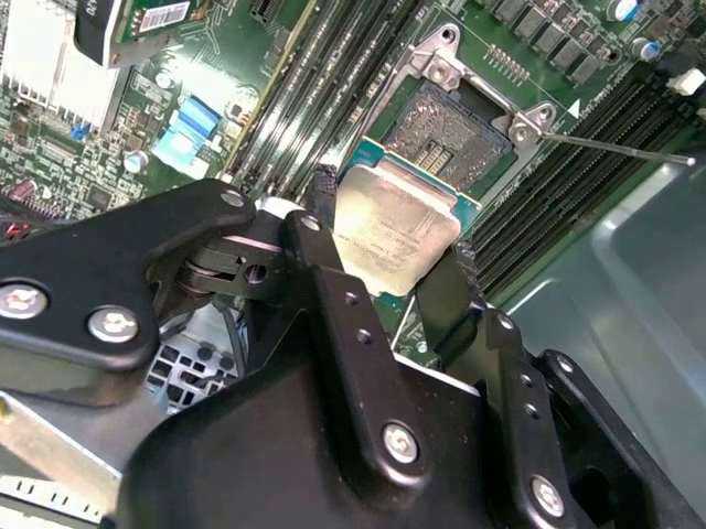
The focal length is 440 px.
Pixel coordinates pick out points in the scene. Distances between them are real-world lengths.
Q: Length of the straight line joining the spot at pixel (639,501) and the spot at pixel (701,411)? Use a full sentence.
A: The distance from the spot at pixel (639,501) to the spot at pixel (701,411) is 8.8 cm.
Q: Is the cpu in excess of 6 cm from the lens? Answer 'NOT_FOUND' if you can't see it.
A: Yes.
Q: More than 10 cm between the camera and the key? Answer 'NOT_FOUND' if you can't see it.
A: NOT_FOUND
